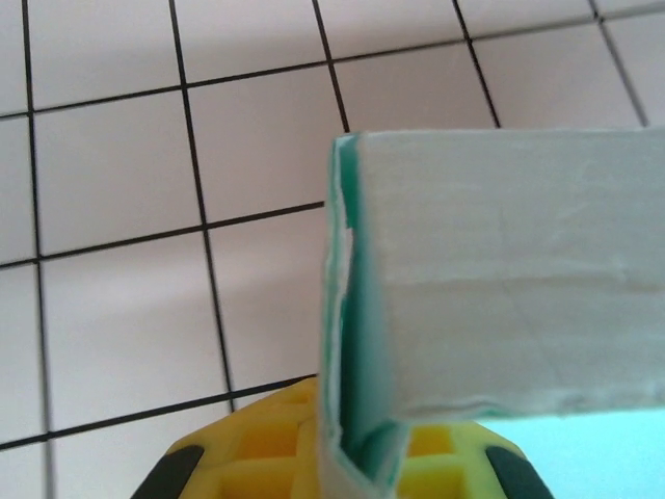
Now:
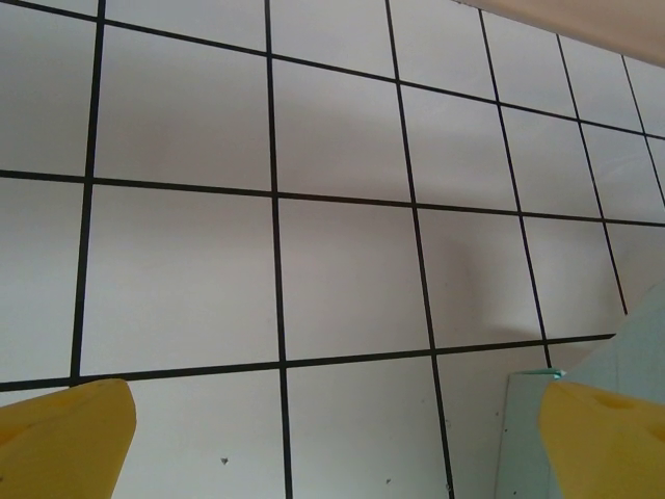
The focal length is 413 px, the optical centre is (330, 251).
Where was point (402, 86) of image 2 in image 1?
[336, 65]
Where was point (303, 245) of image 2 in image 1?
[239, 272]
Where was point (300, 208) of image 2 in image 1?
[232, 234]
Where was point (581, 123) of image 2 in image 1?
[604, 20]
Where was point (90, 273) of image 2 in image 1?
[50, 341]
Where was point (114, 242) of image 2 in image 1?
[65, 309]
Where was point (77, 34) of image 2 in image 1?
[14, 132]
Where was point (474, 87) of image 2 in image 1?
[432, 32]
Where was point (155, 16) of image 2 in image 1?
[75, 89]
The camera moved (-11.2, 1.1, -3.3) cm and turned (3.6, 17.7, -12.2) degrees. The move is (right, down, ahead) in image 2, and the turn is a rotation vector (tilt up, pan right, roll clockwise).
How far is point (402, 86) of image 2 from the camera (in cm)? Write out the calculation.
Match in image 1: (336, 65)
Lens distortion: small
Without the rotation = (336, 65) rotated by (-3.6, -17.7, 12.2) degrees = (245, 82)
Shift in x = 245 - 402 = -157 px
Pixels from centre = 245 - 330 = -85 px
Depth = (focal length * move right - pixels from centre * move ahead) / shift = (413 * (-11.2) - (-85) * (-3.3)) / (-157) = (-4625.6 - 280.5) / (-157) = -4906.1 / (-157) = 31.2 cm
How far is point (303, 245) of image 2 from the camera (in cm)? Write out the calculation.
Match in image 1: (239, 272)
Lens distortion: small
Without the rotation = (239, 272) rotated by (-3.6, -17.7, 12.2) degrees = (85, 265)
Shift in x = 85 - 303 = -218 px
Pixels from centre = 85 - 330 = -245 px
Depth = (focal length * move right - pixels from centre * move ahead) / shift = (413 * (-11.2) - (-245) * (-3.3)) / (-218) = (-4625.6 - 808.5) / (-218) = -5434.1 / (-218) = 24.9 cm
